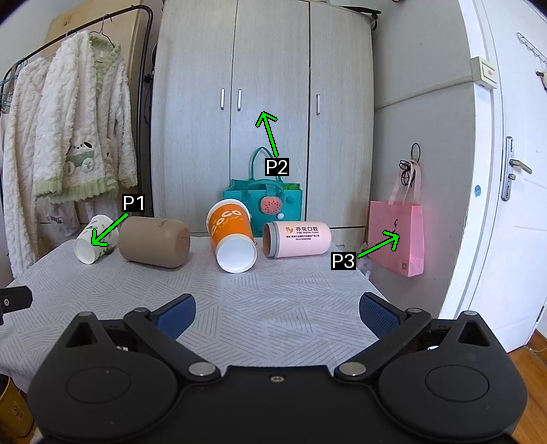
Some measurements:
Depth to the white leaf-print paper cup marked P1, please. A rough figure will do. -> The white leaf-print paper cup marked P1 sits about 0.36 meters away.
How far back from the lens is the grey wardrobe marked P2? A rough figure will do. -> About 1.02 meters.
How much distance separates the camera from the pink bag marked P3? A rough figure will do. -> Close to 0.91 meters.
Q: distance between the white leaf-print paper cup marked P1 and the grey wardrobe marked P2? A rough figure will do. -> Estimated: 0.91 meters.
